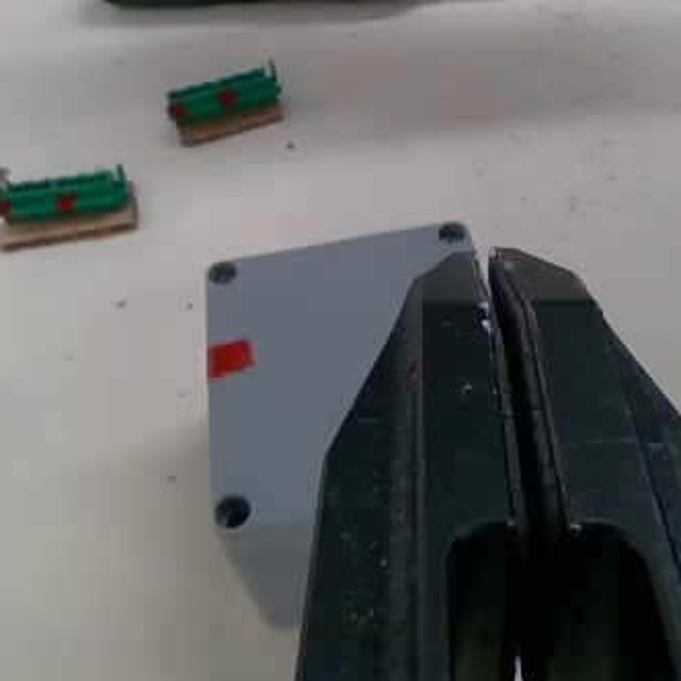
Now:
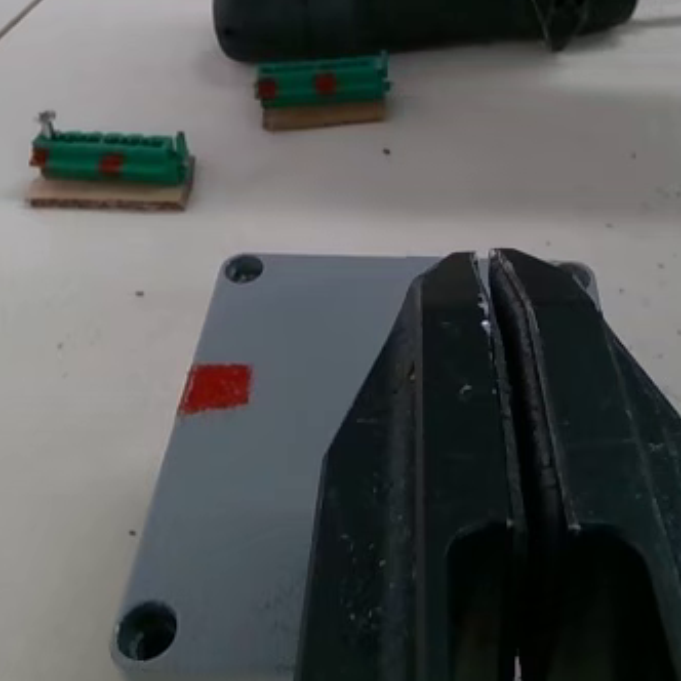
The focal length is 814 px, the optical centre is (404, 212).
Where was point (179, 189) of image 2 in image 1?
[128, 212]
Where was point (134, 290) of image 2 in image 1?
[115, 301]
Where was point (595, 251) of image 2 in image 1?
[470, 197]
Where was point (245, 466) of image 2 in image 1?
[261, 406]
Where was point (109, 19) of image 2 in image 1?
[15, 66]
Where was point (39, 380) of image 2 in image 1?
[64, 388]
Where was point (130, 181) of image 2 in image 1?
[85, 213]
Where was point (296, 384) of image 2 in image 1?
[280, 346]
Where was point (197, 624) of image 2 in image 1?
[259, 504]
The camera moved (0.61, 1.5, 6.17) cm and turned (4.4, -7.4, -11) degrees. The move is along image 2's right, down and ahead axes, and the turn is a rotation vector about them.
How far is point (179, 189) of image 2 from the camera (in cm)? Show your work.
In image 1: (128, 212)
Lens distortion: small
Corrected for the turn = (128, 212) rotated by (-4.4, 7.4, 11) degrees = (239, 232)
Disparity in x = 239 − 179 = 60 px
Pixels from centre = 239 − 404 = -165 px
Depth = (focal length × move right − pixels from centre × move ahead) ÷ disparity = (814 × 0.61 − (-165) × 6.17) ÷ 60 = (496.54 − (-1018.05)) ÷ 60 = 1514.59 ÷ 60 = 25.2 cm
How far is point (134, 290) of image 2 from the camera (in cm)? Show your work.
In image 1: (115, 301)
Lens distortion: small
Corrected for the turn = (115, 301) rotated by (-4.4, 7.4, 11) degrees = (209, 314)
Disparity in x = 209 − 134 = 75 px
Pixels from centre = 209 − 404 = -195 px
Depth = (focal length × move right − pixels from centre × move ahead) ÷ disparity = (814 × 0.61 − (-195) × 6.17) ÷ 75 = (496.54 − (-1203.15)) ÷ 75 = 1699.69 ÷ 75 = 22.7 cm
